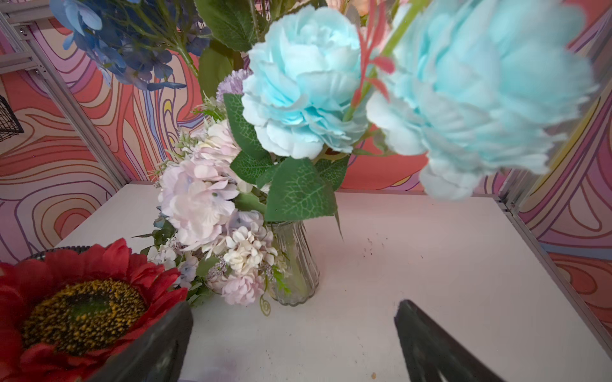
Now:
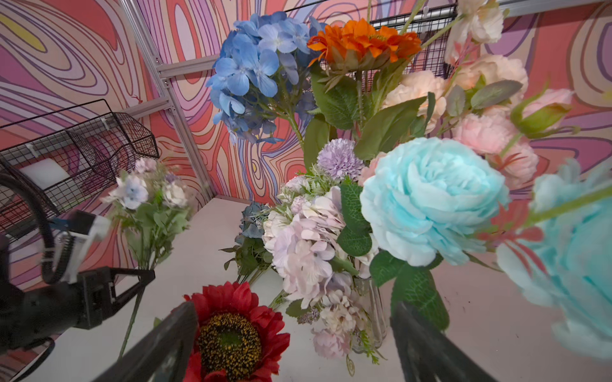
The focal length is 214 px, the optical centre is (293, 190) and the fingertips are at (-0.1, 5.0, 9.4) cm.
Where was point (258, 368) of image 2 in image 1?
[131, 332]
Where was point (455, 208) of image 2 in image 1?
[327, 70]
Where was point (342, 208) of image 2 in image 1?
[231, 126]
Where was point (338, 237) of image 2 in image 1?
[232, 163]
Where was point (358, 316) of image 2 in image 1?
[266, 250]
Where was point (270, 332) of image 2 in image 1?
[158, 290]
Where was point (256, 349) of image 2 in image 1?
[133, 312]
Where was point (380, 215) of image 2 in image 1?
[259, 108]
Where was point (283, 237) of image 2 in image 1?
[170, 178]
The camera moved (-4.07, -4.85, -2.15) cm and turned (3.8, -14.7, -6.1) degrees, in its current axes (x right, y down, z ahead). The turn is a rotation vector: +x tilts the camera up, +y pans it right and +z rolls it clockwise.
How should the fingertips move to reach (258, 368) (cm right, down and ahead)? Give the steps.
In image 1: (131, 332)
Lens distortion: small
Corrected for the turn = (131, 332) rotated by (-3.8, 14.7, 6.1) degrees = (188, 316)
Disparity in x = 188 - 258 = -70 px
Pixels from centre = 188 - 293 = -105 px
Depth = (focal length * move right - pixels from centre * move ahead) / disparity = (214 * (-4.07) - (-105) * (-2.15)) / (-70) = (-870.98 - 225.75) / (-70) = -1096.73 / (-70) = 15.7 cm
Right of the camera ~ -2.5 cm
Down from the camera ~ 12.3 cm
From the fingertips = (right, down, depth) - fingertips = (-2.5, 12.3, 15.7) - (-0.1, 5.0, 9.4) = (-2.4, 7.3, 6.3) cm
Is that point where the fingertips would close? no
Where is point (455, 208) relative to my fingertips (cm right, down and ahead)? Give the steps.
In image 1: (327, 70)
Lens distortion: small
Corrected for the turn = (327, 70) rotated by (-3.8, 14.7, 6.1) degrees = (398, 86)
Disparity in y = 86 - 208 = -122 px
Pixels from centre = 86 - 190 = -104 px
Depth = (focal length * move down - pixels from centre * move ahead) / disparity = (214 * (-4.85) - (-104) * (-2.15)) / (-122) = (-1037.9 - 223.6) / (-122) = -1261.5 / (-122) = 10.3 cm
Right of the camera = (x - centre x) * depth / focal length = (455 - 293) * 10.3 / 214 = 7.8 cm
Down from the camera = (y - centre y) * depth / focal length = (208 - 190) * 10.3 / 214 = 0.9 cm
From the fingertips = (right, down, depth) - fingertips = (7.8, 0.9, 10.3) - (-0.1, 5.0, 9.4) = (7.9, -4.1, 0.9) cm
Is that point where the fingertips would close? no
